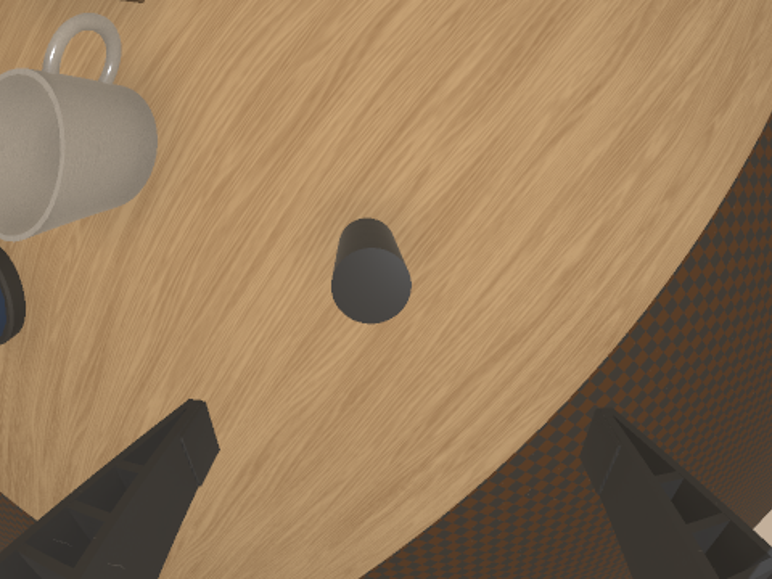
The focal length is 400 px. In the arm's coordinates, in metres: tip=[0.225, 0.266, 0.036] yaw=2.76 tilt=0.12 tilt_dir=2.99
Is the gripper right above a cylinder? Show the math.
Cylinder: pixel (370, 274)
Spot straight below the gripper: (378, 303)
Error right in the image ≈ -0.003 m
Error up in the image ≈ 0.014 m
Image right, in the arm's axes = (cos(yaw), sin(yaw)) = (cos(2.76), sin(2.76)) = (-0.928, 0.372)
Image up, in the arm's axes = (-sin(yaw), cos(yaw)) = (-0.372, -0.928)
Move = error right · image right + error up · image up = -0.003 · (-0.928, 0.372) + 0.014 · (-0.372, -0.928) = (-0.002, -0.014) m
Goal = tip + move = (0.225, 0.266) + (-0.002, -0.014) = (0.223, 0.252) m
Length of the move = √((-0.002)² + (-0.014)²) = 0.014 m
Lined up (within 0.02 m)? 0.014 < 0.02, so yes
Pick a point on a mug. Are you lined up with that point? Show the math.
Mug: pixel (28, 142)
Spot straight below the gripper: (378, 303)
Error right in the image ≈ -0.222 m
Error up in the image ≈ 0.093 m
Image right, in the arm's axes = (cos(yaw), sin(yaw)) = (cos(2.76), sin(2.76)) = (-0.928, 0.372)
Image up, in the arm's axes = (-sin(yaw), cos(yaw)) = (-0.372, -0.928)
Move = error right · image right + error up · image up = -0.222 · (-0.928, 0.372) + 0.093 · (-0.372, -0.928) = (0.171, -0.169) m
Goal = tip + move = (0.225, 0.266) + (0.171, -0.169) = (0.396, 0.097) m
Length of the move = √(0.171² + (-0.169)²) = 0.240 m
Lined up (within 0.02 m)? 0.240 ≥ 0.02, so no
